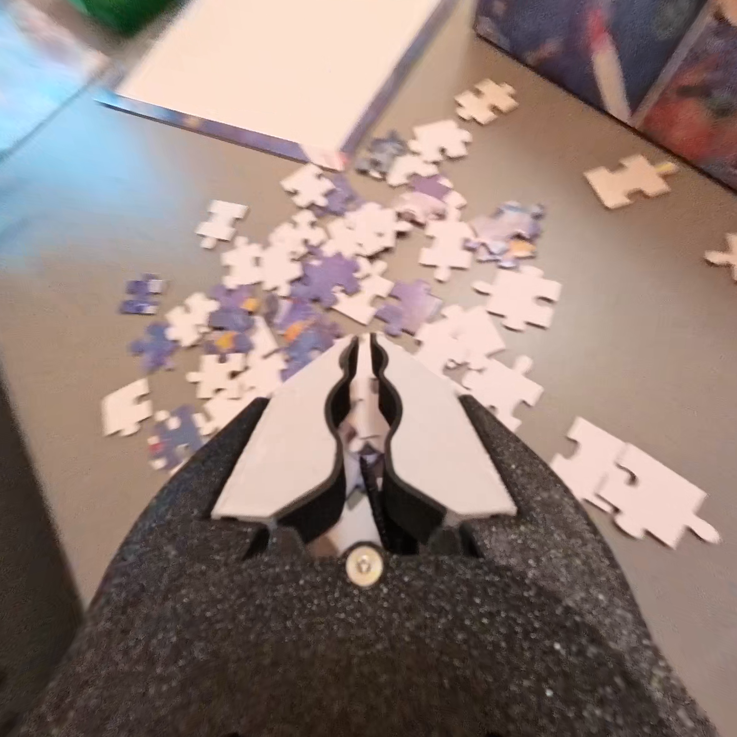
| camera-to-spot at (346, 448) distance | 165 mm |
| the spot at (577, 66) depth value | 192 mm |
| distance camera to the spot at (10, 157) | 319 mm |
